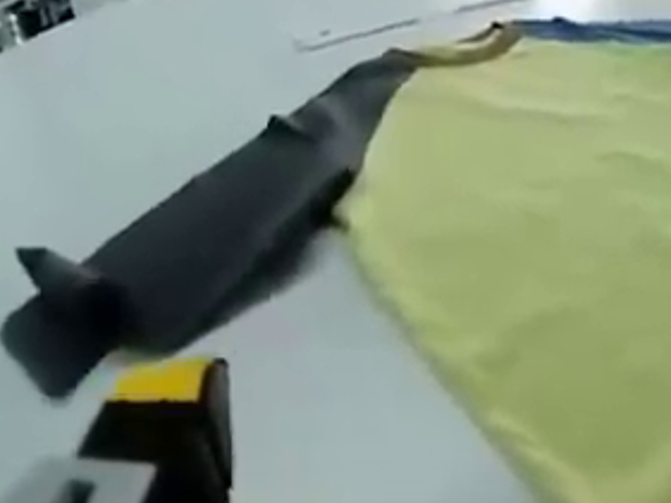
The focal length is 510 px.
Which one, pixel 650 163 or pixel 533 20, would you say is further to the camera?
pixel 533 20

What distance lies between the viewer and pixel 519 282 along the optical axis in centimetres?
23.8

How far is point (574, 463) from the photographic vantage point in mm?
162

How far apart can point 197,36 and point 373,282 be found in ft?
1.642

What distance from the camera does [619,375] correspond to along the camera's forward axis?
18.2 cm

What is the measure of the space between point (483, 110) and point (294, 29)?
0.306 meters

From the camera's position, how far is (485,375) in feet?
0.673

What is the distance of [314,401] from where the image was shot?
0.720 feet

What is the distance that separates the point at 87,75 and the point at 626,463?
0.719 metres

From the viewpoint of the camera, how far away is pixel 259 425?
21.6 centimetres

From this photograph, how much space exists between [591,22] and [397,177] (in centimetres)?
32.5

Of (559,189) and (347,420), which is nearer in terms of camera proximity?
(347,420)

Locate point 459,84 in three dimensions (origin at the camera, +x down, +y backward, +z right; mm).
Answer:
(-135, -381, 97)

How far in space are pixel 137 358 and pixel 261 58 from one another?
35.8 centimetres

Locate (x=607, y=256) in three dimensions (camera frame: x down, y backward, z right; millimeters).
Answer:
(6, -231, 138)

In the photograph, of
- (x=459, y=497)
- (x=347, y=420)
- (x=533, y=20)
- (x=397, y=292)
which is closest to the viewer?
(x=459, y=497)

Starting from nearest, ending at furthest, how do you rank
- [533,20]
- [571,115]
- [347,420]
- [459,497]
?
[459,497], [347,420], [571,115], [533,20]

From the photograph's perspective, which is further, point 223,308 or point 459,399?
point 223,308

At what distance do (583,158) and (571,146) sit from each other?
1.6 centimetres

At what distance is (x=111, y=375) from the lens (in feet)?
0.842

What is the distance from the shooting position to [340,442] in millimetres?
201

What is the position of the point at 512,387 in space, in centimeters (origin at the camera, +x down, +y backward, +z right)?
(5.9, -19.7, 7.0)

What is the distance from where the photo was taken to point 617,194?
0.259 meters
